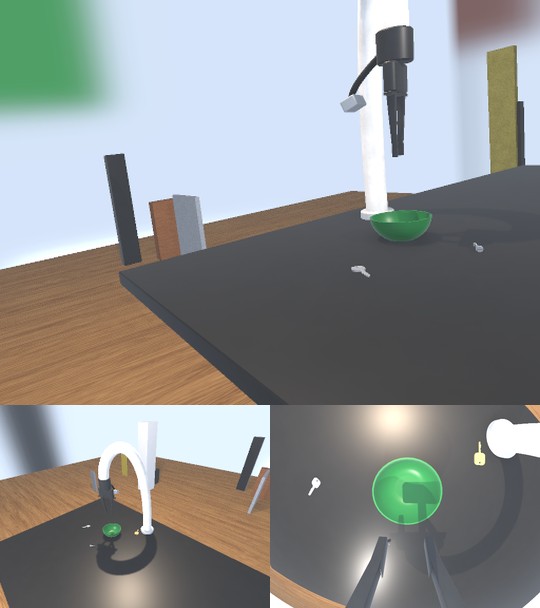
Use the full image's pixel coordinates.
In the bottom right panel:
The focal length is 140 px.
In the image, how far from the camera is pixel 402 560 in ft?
1.22

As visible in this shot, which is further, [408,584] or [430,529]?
[408,584]

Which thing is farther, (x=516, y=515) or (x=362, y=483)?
(x=516, y=515)

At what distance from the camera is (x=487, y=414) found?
222 mm

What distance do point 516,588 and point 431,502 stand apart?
30.08 inches

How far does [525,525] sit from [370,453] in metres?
0.50

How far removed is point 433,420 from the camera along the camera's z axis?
0.23m

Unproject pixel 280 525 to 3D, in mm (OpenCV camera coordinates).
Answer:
(-413, 62, 332)

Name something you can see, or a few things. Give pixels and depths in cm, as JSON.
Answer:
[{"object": "key", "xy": [479, 456], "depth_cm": 25.8}, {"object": "bowl", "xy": [407, 490], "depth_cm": 28.9}]

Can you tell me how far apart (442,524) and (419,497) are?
91 millimetres

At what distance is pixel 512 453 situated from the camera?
9.24 inches

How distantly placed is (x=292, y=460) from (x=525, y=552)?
2.684 ft

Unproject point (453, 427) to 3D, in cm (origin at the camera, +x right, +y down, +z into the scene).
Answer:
(9.8, -15.8, 23.9)

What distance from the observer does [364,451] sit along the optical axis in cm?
25.9

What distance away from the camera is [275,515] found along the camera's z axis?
1.043ft

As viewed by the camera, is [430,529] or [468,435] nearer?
[468,435]

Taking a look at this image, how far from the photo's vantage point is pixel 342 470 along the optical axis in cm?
27.4

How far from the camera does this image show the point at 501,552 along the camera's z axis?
373 mm
